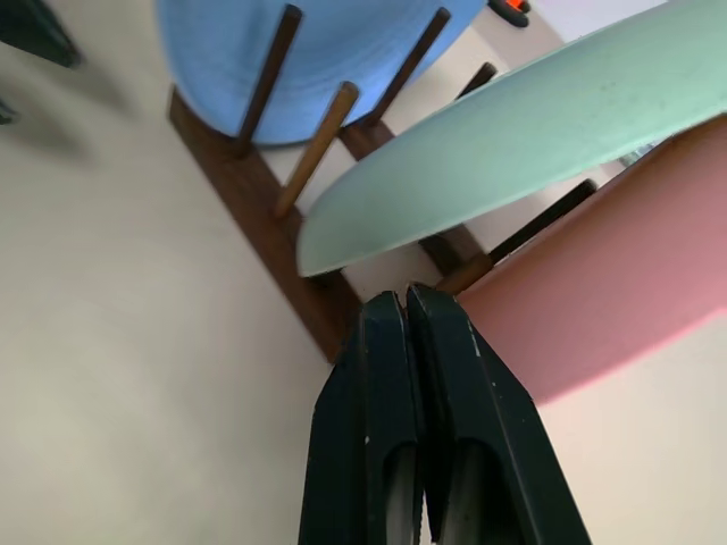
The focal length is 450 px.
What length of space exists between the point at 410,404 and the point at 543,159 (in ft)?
0.17

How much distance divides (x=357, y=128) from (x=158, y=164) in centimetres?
11.7

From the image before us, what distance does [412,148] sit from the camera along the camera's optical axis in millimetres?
98

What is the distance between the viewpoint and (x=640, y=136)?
0.08 m

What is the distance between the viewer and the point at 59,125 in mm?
192

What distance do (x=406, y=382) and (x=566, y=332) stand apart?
0.05 m

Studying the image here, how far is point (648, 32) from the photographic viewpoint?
0.08 meters

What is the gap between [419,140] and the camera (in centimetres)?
9.7

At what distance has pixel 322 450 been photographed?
60mm

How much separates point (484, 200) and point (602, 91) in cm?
2.8

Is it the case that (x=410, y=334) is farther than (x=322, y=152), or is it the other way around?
(x=322, y=152)

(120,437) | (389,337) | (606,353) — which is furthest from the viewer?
(120,437)

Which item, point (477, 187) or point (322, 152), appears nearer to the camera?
point (477, 187)

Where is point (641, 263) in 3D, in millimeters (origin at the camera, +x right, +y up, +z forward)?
(59, 2, 93)

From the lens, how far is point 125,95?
21.7 centimetres

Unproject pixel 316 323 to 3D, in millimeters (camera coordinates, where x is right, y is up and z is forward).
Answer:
(-18, -22, 199)

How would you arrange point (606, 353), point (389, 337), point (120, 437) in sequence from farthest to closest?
point (120, 437) > point (606, 353) > point (389, 337)

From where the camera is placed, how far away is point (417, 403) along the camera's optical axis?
70mm

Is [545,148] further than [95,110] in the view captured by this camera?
No

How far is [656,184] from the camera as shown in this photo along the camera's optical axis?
0.317 feet

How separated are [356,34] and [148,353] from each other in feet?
0.62

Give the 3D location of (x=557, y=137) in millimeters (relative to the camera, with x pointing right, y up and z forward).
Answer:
(37, 25, 83)

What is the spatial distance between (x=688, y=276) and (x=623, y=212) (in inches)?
0.74
